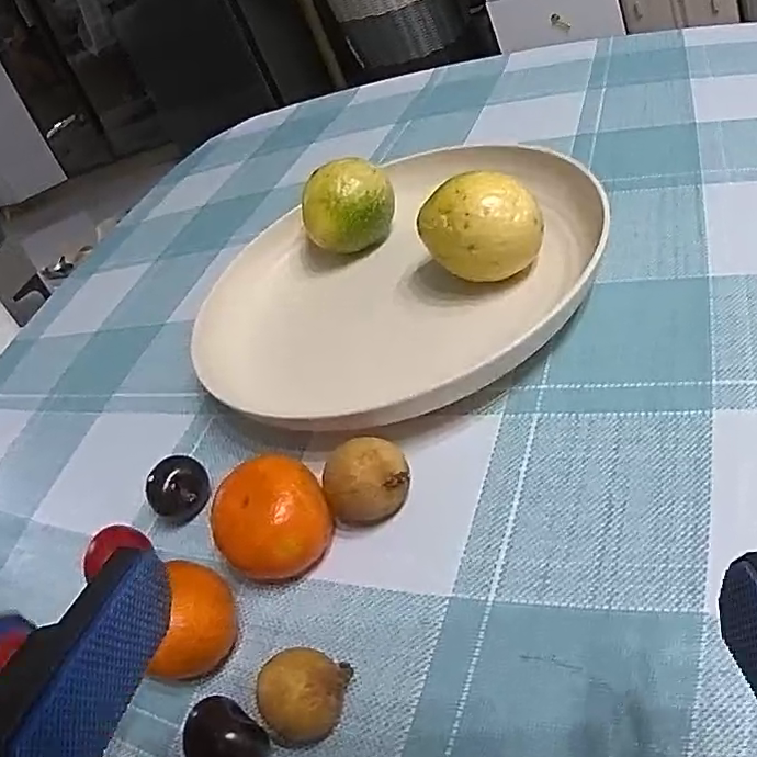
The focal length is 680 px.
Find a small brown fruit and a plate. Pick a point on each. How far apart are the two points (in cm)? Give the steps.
Small brown fruit: at (366, 477), depth ~ 22.4 cm
Plate: at (305, 339), depth ~ 33.0 cm
Gap across the image ~ 6.7 cm
Depth gap = 33.0 - 22.4 = 10.6 cm
Distance = sqrt(gap across the image**2 + depth gap**2) = sqrt(6.7**2 + 10.6**2) = 12.5 cm
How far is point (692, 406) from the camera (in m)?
0.232
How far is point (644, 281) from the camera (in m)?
0.289
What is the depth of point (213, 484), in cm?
27.9
